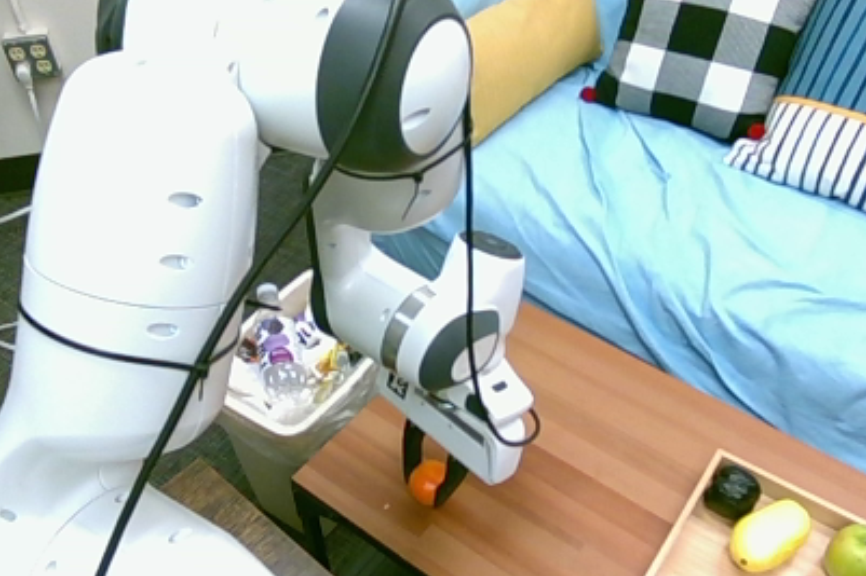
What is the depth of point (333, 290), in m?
0.827
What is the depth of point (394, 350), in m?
0.815
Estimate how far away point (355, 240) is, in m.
0.777
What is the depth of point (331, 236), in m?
0.757
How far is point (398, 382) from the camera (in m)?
1.012
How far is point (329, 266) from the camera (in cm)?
80.1
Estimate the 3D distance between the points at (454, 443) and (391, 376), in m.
0.115
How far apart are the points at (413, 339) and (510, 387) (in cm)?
16.7
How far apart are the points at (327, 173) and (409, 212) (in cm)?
10.3
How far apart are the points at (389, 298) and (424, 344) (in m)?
0.058
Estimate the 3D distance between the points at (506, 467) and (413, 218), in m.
0.388
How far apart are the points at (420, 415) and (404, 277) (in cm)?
22.3
